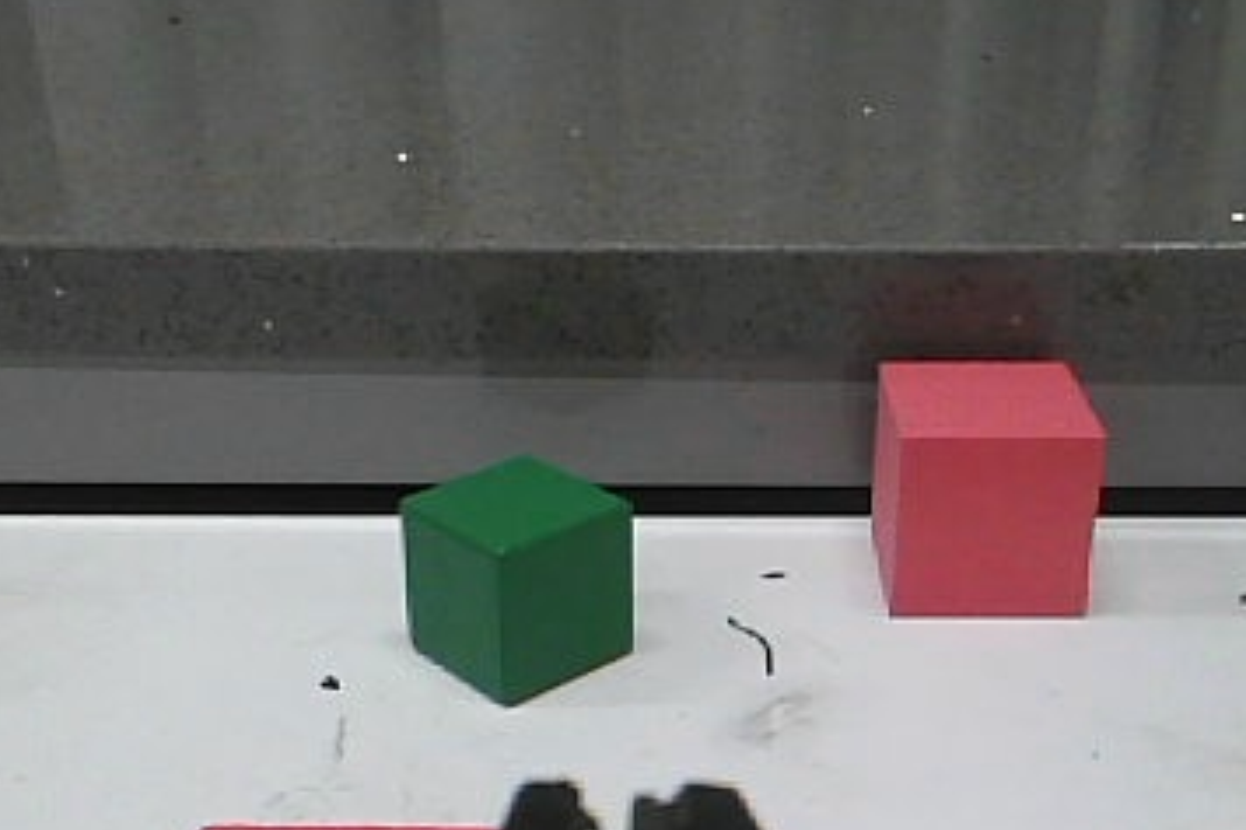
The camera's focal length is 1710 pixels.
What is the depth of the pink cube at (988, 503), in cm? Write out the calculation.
Actual size ~ 8.0 cm
Endpoints: (988, 362), (988, 614)
Size in pixels = 614 - 362 = 252 px
Depth = focal length * actual size / size in pixels = 1710 * 8.0 / 252 = 54.3 cm
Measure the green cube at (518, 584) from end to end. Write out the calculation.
Actual size ~ 7.3 cm
Endpoints: (518, 457), (518, 702)
Size in pixels = 702 - 457 = 245 px
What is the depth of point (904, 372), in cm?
54.0
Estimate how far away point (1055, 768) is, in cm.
44.9
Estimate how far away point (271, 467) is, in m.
0.590
